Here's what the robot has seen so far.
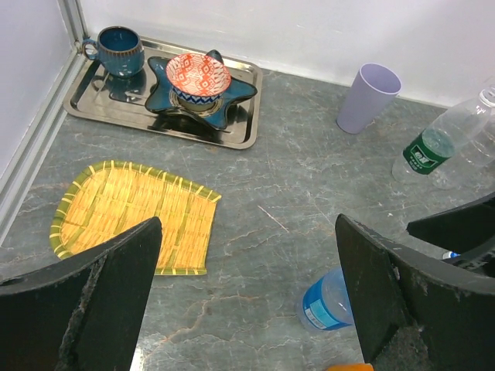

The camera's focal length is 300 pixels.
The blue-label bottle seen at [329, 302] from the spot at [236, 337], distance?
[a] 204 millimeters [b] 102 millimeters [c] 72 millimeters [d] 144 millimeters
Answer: d
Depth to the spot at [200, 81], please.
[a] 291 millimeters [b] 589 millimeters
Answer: b
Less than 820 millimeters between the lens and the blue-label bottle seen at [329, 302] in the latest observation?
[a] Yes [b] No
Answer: a
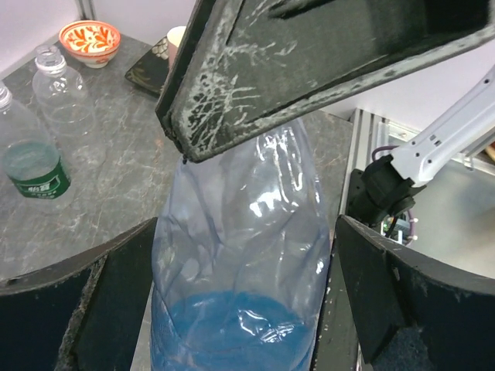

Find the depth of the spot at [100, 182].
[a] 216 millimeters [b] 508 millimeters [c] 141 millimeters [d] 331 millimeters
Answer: b
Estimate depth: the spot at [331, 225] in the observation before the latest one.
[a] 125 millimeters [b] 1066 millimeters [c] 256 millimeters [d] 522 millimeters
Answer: d
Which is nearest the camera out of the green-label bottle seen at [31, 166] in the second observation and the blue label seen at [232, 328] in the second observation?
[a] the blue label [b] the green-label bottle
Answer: a
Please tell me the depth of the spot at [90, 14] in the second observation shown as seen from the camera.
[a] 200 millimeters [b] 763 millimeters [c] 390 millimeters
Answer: b
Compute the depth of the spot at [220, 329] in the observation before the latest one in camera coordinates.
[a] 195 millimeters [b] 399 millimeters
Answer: b
